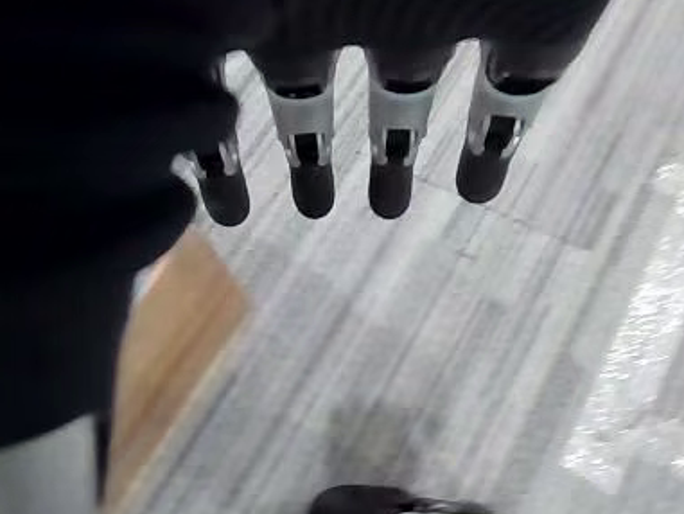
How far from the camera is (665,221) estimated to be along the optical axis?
0.625m

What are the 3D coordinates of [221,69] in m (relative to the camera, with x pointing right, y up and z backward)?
(-0.015, 0.023, -0.070)

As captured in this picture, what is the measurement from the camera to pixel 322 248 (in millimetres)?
658

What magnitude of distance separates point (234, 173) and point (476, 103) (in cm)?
8.6

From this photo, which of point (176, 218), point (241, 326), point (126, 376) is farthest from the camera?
point (241, 326)

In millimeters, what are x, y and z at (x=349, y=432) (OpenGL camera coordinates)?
(7, -180, -571)

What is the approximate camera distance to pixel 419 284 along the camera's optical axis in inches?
24.69

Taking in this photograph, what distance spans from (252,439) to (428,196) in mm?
340

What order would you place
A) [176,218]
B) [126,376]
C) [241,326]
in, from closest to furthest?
[176,218] → [126,376] → [241,326]

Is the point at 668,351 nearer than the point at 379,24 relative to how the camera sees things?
No

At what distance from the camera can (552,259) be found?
0.622 metres

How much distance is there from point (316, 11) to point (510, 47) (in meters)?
0.037

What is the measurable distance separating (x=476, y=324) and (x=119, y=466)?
15.52 inches

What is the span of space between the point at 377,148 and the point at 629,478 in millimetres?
507

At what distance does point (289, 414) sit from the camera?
1.916ft

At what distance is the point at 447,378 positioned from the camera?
58.3 cm

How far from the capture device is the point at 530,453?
0.545 m

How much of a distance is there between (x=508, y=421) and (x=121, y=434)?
1.245 feet

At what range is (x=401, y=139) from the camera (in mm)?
155

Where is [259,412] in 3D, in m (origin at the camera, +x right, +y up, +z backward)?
(-0.088, -0.165, -0.588)

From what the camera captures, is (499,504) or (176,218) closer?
(176,218)

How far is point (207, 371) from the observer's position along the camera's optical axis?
2.010 ft
